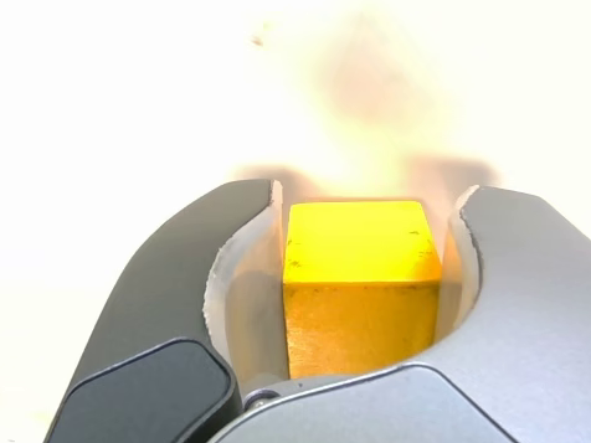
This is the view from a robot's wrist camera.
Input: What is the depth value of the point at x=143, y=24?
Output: 130mm
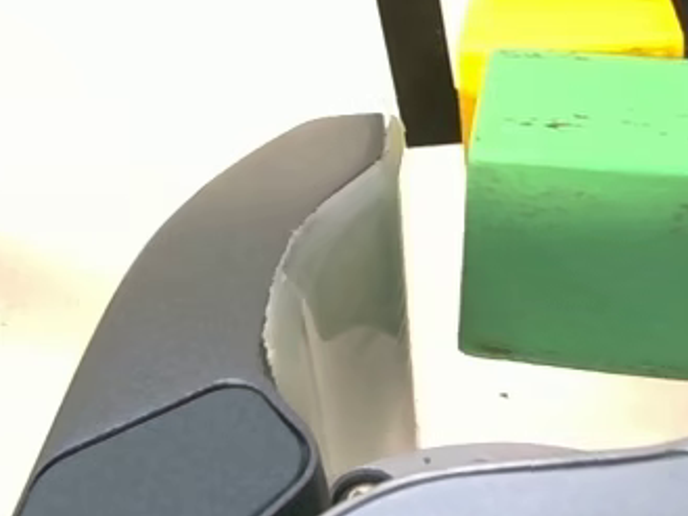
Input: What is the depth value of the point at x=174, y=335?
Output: 81mm
